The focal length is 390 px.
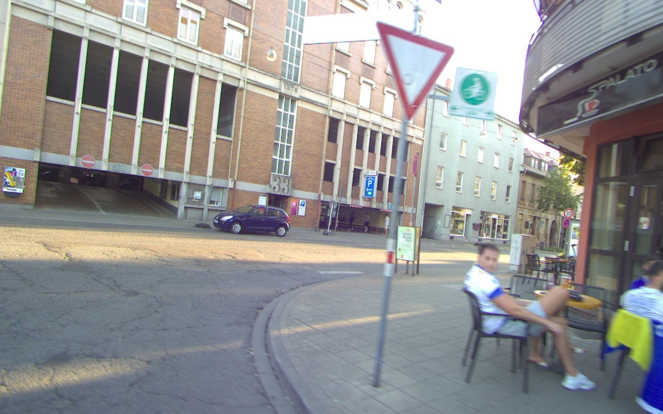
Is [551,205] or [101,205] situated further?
[551,205]

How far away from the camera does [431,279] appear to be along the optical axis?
32.0 feet

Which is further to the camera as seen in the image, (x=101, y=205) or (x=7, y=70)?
(x=101, y=205)

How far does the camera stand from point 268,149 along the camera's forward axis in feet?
81.6

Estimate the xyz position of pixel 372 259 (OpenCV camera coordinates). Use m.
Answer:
(1.49, 1.83, 14.03)

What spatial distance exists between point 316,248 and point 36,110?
14.0 m

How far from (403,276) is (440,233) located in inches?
1100

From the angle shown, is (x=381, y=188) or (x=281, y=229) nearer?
(x=281, y=229)

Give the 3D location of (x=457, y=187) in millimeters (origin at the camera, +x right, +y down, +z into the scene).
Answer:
(12211, -1798, 37541)

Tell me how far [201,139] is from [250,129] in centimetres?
305

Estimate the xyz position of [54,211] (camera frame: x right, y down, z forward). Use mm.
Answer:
(-12796, 215, 18279)

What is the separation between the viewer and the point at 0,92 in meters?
16.9

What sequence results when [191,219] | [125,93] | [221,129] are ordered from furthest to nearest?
[125,93] > [221,129] > [191,219]

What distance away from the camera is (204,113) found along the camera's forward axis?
2250 cm

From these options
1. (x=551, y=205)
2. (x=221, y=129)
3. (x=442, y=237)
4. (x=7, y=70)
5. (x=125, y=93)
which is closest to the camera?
(x=7, y=70)

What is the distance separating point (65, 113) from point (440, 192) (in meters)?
28.6

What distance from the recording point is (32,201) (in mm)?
17751

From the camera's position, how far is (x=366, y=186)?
1168 inches

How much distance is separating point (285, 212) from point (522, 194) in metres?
33.4

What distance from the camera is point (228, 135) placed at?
969 inches

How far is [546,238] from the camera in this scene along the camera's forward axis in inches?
2019

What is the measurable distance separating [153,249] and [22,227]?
4.92m

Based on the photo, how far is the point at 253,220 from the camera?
19.9m
